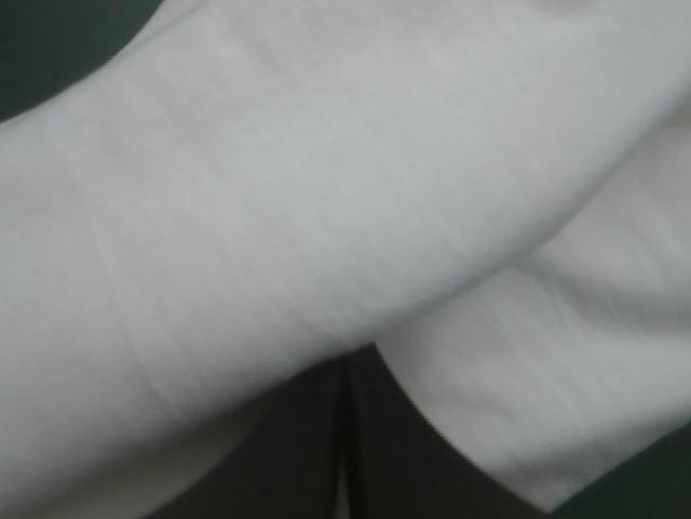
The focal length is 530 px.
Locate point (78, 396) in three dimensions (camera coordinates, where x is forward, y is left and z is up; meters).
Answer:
(0.100, 0.048, -0.030)

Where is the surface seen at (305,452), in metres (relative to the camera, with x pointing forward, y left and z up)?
(0.073, 0.005, -0.030)

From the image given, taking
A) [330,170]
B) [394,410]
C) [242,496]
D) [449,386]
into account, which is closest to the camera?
[242,496]

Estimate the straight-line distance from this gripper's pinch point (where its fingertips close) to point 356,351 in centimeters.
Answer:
1.7

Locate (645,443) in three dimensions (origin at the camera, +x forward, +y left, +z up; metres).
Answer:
(0.137, -0.077, -0.053)

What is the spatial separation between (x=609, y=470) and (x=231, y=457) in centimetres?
11.0

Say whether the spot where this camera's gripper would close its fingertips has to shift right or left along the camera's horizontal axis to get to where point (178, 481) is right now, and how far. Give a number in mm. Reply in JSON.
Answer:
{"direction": "left", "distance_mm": 39}

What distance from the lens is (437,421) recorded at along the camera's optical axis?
12.9 cm

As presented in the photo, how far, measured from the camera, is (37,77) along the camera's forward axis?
5.20 inches

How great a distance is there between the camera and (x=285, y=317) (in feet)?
0.325

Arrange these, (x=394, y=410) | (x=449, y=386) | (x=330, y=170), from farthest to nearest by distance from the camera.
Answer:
1. (x=449, y=386)
2. (x=330, y=170)
3. (x=394, y=410)

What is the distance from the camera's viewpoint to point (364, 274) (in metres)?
0.101

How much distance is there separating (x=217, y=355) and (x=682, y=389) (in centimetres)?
11.5

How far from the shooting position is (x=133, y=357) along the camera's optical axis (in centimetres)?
10.0

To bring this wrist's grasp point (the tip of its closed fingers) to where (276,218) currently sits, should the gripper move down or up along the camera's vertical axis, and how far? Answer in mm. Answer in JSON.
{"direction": "up", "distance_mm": 34}

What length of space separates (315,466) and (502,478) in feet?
0.256

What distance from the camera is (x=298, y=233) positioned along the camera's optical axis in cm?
10.1

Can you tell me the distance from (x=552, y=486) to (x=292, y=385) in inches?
3.26

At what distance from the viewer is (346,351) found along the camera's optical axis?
0.339ft

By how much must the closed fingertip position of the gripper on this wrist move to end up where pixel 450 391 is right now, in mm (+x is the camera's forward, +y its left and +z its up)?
(10, -25, -7)

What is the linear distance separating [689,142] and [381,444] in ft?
0.385

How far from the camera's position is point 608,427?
132 millimetres

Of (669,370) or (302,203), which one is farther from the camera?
(669,370)

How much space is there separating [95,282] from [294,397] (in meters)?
0.045

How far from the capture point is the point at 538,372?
132 mm

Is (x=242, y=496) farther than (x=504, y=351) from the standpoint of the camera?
No

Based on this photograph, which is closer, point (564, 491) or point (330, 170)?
point (330, 170)
